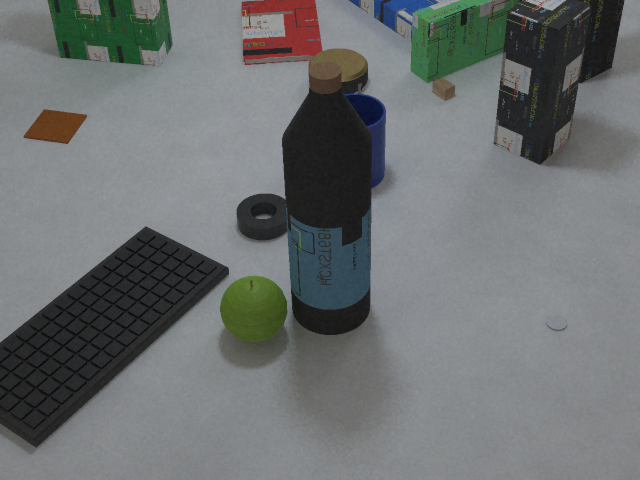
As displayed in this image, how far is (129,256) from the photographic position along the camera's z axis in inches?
47.77

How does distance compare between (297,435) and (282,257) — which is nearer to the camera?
(297,435)

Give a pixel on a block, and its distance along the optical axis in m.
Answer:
(443, 89), 1.453 m

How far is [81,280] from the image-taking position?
1.189 meters

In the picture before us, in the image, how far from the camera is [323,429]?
40.96 inches

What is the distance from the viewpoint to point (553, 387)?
107.3 centimetres

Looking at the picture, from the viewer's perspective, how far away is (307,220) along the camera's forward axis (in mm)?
1032

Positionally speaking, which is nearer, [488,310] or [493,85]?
[488,310]

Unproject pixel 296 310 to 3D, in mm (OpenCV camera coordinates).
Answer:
(-26, 77, 1141)

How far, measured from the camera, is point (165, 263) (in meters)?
1.203

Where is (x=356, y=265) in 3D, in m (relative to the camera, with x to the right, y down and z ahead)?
(0.038, 0.026, 1.079)

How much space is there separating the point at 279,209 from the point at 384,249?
0.454ft

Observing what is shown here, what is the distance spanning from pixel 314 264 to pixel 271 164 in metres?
0.326

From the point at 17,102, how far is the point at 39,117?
60 millimetres

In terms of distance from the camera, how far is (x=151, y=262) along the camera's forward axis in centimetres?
120.4

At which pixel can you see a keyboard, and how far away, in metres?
(97,330), 1.130 metres

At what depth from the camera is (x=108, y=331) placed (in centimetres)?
112.5

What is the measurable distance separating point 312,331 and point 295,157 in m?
0.234
